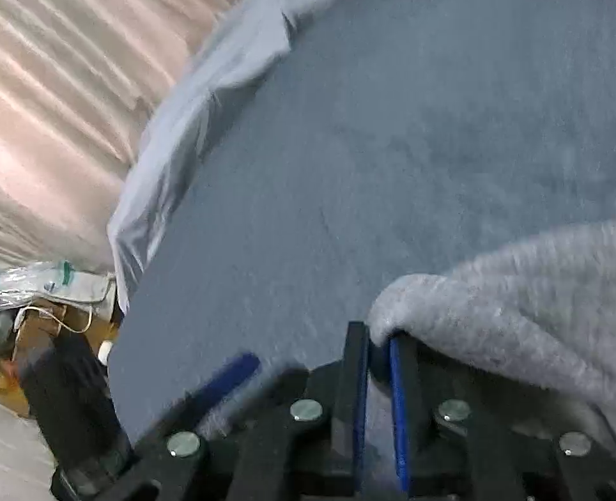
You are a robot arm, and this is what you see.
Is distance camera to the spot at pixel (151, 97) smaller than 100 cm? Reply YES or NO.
NO.
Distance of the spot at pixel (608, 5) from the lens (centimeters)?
22.4 cm.
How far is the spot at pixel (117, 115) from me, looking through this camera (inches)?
56.9 in.
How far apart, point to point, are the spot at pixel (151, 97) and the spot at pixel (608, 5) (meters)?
1.662 m.
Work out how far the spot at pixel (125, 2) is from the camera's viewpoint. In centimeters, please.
134.7 cm.
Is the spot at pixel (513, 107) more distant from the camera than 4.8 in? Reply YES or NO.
YES.
